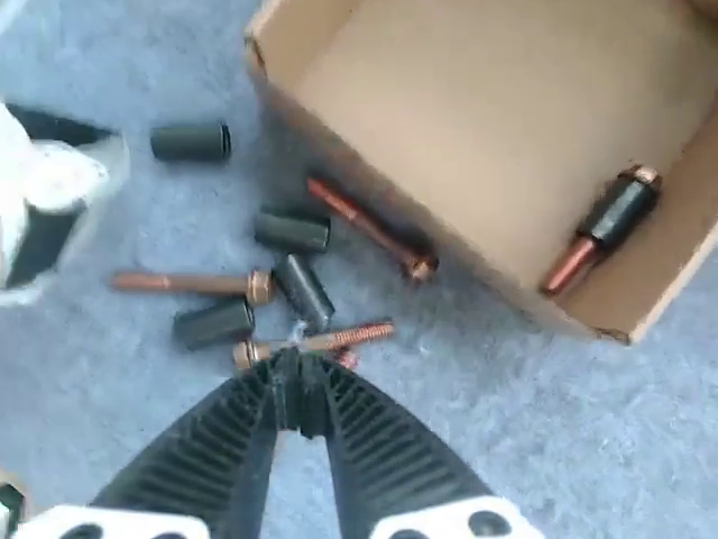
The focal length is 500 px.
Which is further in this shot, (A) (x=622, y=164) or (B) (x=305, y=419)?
(A) (x=622, y=164)

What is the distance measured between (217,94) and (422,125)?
10.5 cm

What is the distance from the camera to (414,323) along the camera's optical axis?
0.249 metres

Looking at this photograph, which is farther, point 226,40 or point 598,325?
point 226,40

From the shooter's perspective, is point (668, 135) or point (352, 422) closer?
point (352, 422)

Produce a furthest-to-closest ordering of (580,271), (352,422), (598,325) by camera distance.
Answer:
1. (580,271)
2. (598,325)
3. (352,422)

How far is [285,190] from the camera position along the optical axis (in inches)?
10.00

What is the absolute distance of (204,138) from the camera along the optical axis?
0.241 m

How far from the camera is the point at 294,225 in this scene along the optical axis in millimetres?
239

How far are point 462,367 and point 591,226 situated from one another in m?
0.090

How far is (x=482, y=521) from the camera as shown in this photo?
3.03 inches

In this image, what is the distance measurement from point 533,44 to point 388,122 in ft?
0.275

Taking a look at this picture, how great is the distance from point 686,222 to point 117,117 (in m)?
0.260

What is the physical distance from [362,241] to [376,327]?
0.141 ft

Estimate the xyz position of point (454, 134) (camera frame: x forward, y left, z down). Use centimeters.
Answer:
(25.1, -4.3, -6.7)

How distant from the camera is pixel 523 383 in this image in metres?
0.246

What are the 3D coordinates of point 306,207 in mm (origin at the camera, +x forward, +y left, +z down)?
(253, 30, -31)

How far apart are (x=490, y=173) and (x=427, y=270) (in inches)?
2.27

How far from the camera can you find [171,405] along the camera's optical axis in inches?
9.63

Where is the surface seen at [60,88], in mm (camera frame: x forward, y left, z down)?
(255, 155, -91)

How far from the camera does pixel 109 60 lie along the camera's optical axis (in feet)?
0.845

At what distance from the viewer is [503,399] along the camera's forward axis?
246mm

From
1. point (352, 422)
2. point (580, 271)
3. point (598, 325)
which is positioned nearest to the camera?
point (352, 422)
